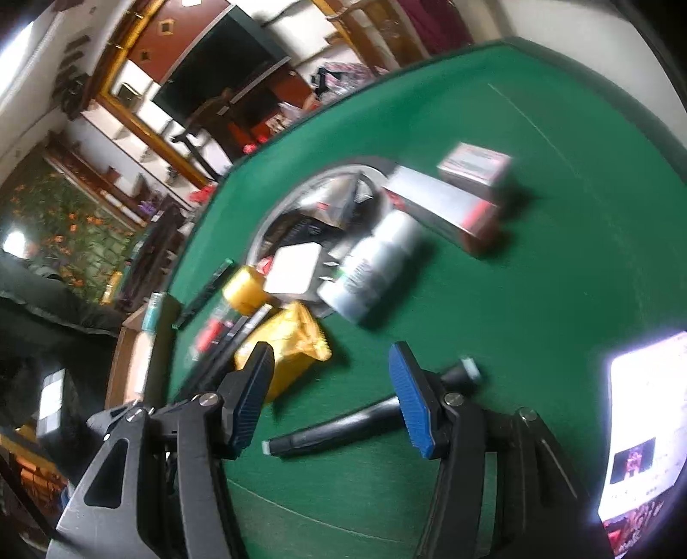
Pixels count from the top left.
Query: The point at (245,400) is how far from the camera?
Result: ~79 mm
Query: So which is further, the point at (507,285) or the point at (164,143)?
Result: The point at (164,143)
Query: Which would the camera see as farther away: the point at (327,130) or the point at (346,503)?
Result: The point at (327,130)
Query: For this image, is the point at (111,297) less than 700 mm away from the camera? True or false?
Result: False
